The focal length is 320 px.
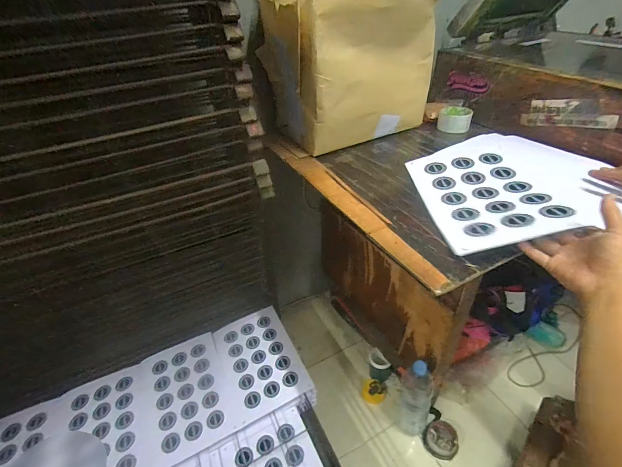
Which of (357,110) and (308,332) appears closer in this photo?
(357,110)

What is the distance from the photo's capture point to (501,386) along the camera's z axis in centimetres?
106.5

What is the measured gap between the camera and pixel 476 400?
3.360ft

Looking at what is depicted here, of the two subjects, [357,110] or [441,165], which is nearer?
[441,165]

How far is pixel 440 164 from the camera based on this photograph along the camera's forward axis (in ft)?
2.251

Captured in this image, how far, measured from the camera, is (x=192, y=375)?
3.048ft

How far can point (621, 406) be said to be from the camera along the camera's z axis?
10.96 inches

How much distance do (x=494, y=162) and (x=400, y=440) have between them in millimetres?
842

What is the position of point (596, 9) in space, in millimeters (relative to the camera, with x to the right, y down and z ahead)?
(1357, -1065, 1529)

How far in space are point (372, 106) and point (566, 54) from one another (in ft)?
3.187

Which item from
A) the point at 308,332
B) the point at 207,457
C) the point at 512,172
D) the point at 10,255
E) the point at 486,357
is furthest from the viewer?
the point at 308,332

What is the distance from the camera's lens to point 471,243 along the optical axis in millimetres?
479

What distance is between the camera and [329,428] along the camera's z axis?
1.030 meters

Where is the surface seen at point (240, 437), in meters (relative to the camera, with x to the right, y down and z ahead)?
(-0.175, 0.510, 0.805)

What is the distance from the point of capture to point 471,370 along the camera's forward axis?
1.079m

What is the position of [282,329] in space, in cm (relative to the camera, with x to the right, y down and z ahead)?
(-9.2, 30.6, 102.1)

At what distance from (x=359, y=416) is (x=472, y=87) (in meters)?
1.037

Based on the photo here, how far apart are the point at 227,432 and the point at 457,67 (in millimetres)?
1136

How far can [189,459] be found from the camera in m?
0.771

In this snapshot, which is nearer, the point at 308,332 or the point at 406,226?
the point at 406,226

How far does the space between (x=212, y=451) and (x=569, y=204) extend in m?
0.906

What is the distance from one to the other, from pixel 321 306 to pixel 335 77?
0.953 m

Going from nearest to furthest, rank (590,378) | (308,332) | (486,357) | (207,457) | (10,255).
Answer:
1. (590,378)
2. (10,255)
3. (207,457)
4. (486,357)
5. (308,332)
